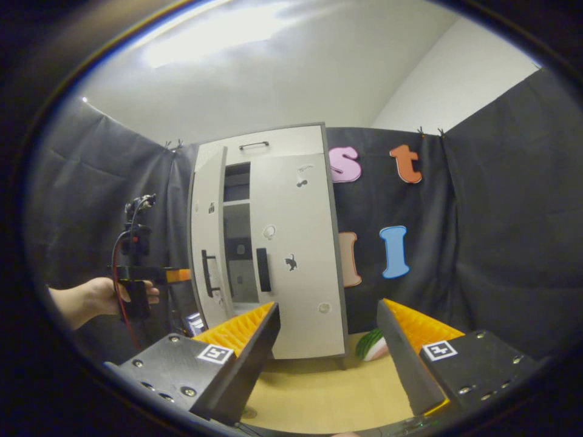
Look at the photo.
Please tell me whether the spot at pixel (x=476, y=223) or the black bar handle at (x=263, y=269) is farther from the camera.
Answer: the spot at pixel (x=476, y=223)
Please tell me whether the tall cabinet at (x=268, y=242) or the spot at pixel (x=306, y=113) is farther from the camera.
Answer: the spot at pixel (x=306, y=113)
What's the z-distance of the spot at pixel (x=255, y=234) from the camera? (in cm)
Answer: approximately 61.4 cm
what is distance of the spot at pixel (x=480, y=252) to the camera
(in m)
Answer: approximately 0.645 m
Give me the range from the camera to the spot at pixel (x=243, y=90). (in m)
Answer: approximately 1.614 m
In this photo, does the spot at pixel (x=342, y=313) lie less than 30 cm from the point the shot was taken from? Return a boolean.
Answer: false
